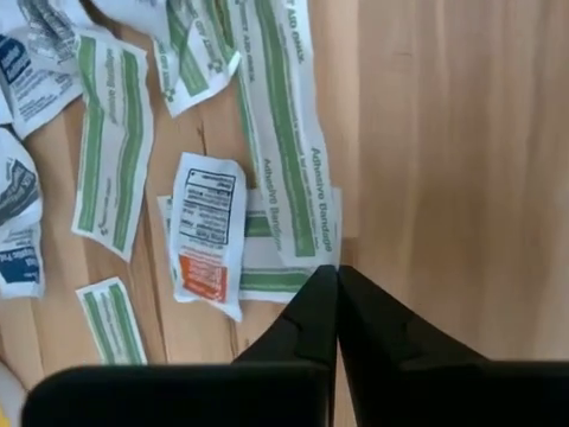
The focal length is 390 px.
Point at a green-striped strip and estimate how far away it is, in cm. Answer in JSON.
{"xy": [87, 53], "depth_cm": 13.9}
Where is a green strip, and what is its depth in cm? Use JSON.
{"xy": [276, 57], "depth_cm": 11.9}
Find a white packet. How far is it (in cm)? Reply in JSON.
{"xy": [210, 178], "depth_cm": 13.6}
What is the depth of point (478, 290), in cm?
10.9
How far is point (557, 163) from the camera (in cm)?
9.5
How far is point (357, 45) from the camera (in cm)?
10.9
